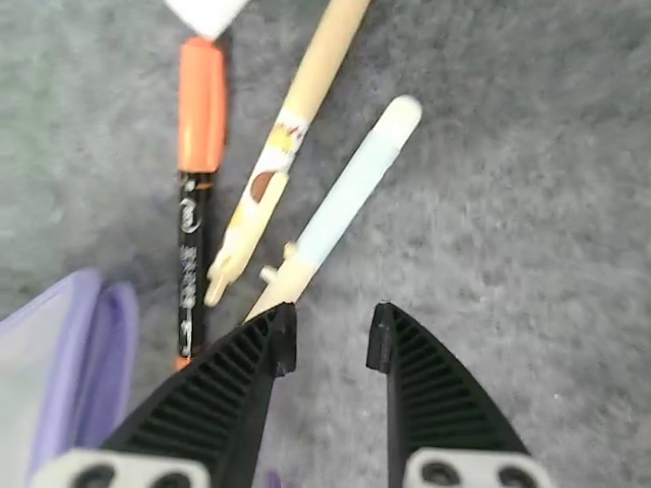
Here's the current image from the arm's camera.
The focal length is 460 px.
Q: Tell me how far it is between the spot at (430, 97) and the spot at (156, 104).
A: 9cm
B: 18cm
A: A
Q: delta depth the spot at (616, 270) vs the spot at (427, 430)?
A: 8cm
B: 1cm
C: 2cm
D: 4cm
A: A
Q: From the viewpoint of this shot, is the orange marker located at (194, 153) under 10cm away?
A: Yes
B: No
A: B
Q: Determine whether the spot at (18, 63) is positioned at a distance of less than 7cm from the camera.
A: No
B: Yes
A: A
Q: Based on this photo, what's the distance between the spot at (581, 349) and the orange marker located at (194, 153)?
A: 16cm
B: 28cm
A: A
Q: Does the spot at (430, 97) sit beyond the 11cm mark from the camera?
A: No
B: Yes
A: B
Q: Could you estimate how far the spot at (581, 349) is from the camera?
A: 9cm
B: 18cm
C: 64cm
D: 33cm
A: B
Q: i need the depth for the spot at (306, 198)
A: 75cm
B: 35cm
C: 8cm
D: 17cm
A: D
